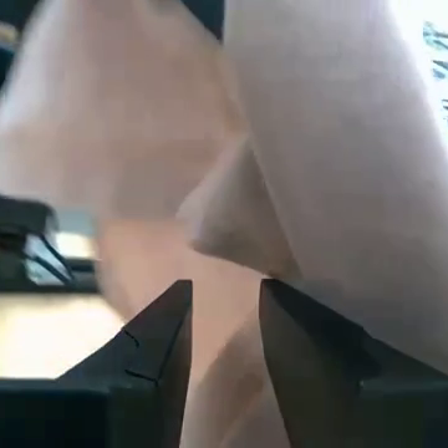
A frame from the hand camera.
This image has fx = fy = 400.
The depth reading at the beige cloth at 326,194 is 81 mm.
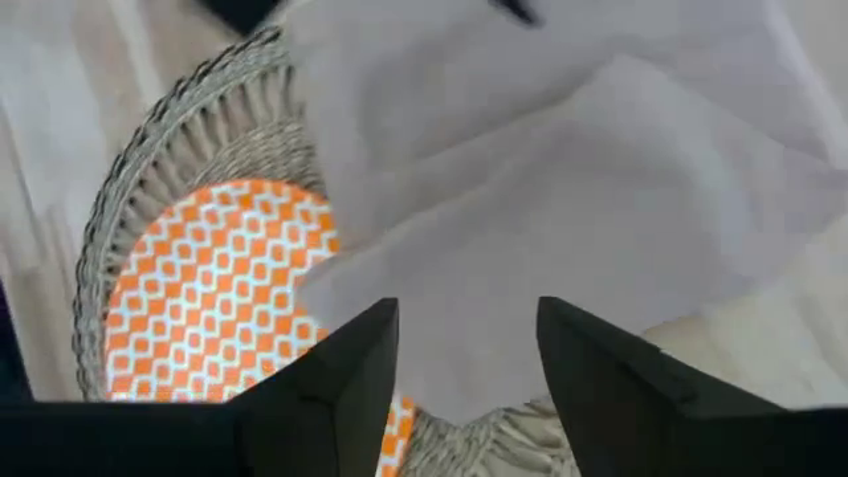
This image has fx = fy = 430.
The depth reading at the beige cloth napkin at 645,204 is 215 mm.
